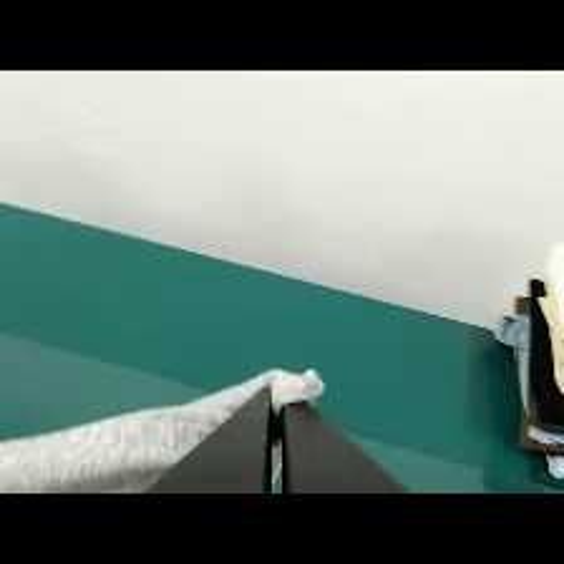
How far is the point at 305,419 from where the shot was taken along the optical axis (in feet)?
0.452

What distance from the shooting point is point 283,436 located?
13.3cm

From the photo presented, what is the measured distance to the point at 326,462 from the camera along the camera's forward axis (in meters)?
0.114
